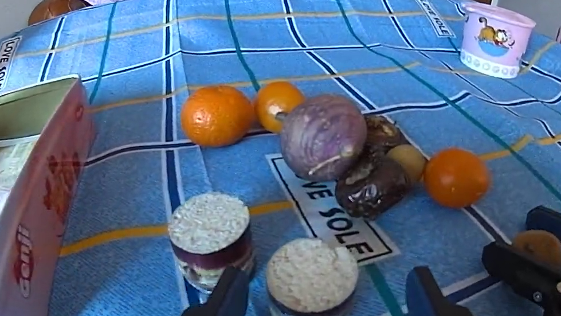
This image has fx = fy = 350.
width across the purple fruit at (324, 131): 5 cm
camera-to-rice-topped layered cup at (210, 229) distance: 13 cm
